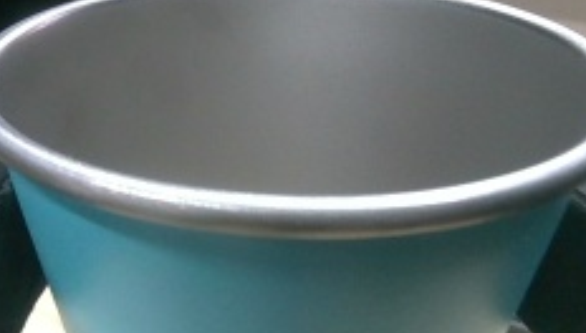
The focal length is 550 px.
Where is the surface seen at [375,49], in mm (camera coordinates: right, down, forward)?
(18, -27, 126)

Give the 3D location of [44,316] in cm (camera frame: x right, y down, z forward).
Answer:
(-14.7, 8.9, 31.3)

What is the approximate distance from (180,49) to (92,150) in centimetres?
3.7

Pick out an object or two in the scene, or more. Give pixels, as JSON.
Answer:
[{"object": "cup", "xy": [301, 243]}]

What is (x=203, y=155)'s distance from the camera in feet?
0.460

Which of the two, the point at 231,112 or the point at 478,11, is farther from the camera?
the point at 231,112

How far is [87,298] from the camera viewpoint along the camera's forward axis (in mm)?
62

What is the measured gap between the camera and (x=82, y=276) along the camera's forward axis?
60 mm

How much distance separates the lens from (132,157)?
121 millimetres

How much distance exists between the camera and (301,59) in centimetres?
13.7

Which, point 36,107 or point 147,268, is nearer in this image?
point 147,268

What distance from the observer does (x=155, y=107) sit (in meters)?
0.126

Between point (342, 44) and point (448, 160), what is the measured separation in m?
0.038

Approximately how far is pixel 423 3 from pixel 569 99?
0.131ft

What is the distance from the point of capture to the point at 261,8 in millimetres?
132

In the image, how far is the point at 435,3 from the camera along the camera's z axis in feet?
0.358

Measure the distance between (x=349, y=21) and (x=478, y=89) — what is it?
0.123 feet

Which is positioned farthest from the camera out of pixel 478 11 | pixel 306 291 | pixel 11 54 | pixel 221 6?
pixel 221 6
